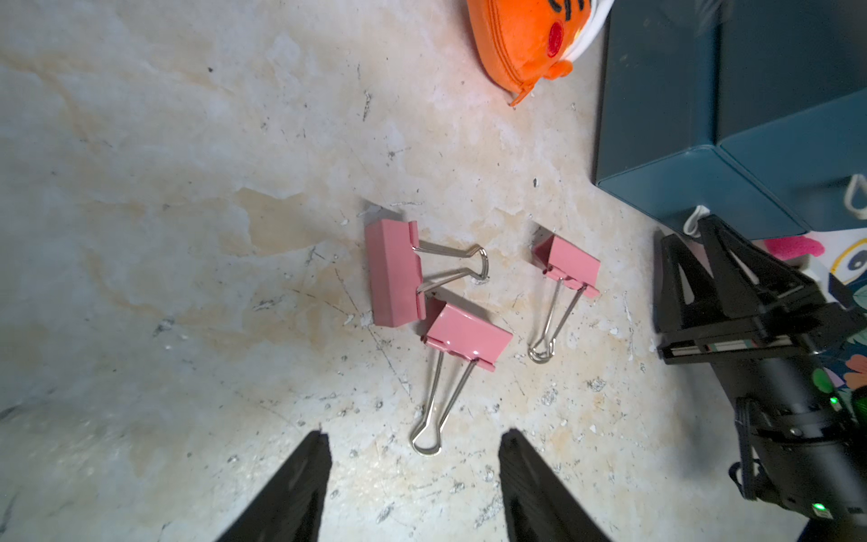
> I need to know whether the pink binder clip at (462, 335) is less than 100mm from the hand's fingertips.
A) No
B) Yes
B)
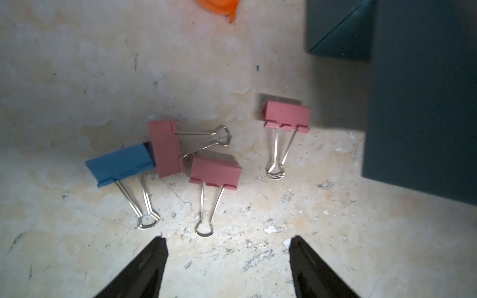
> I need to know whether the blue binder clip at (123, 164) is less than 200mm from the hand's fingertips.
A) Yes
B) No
A)
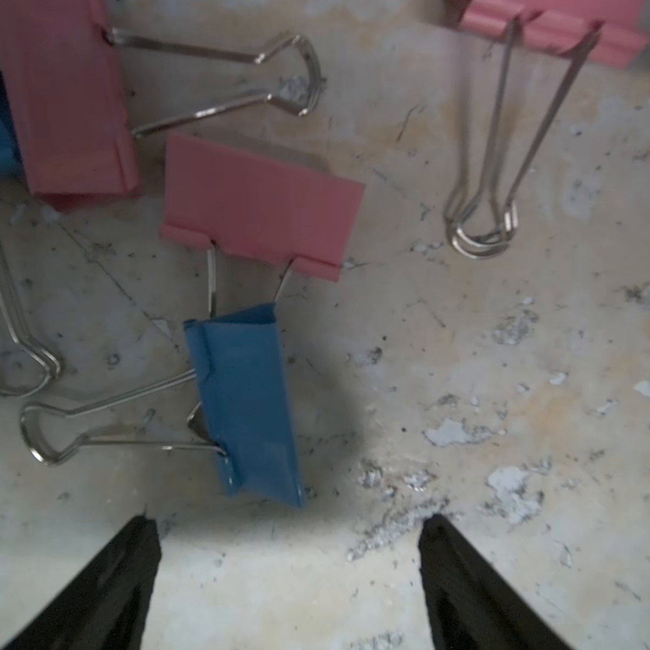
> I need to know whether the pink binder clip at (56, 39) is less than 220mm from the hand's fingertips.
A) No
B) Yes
B)
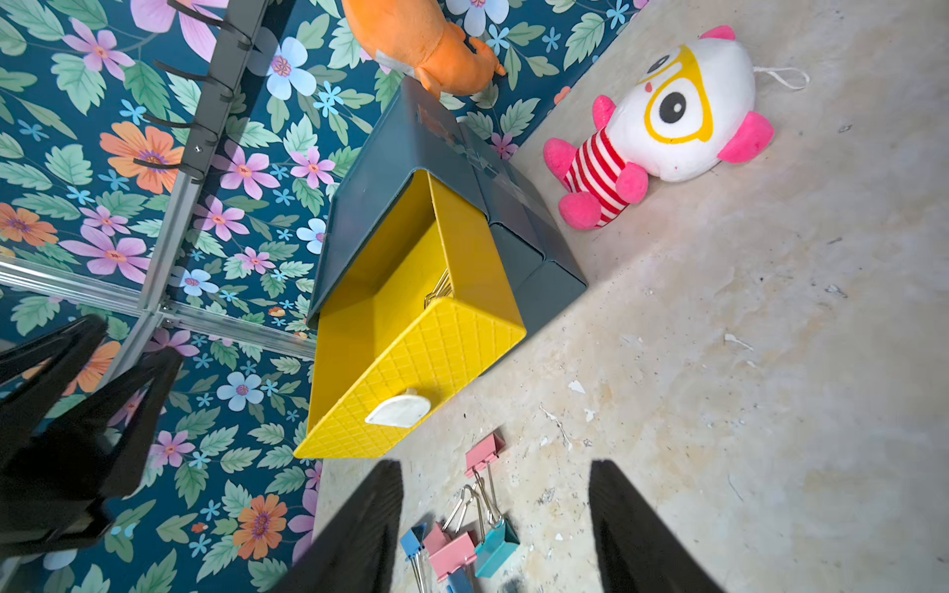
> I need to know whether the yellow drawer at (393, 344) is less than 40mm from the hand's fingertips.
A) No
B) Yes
A)
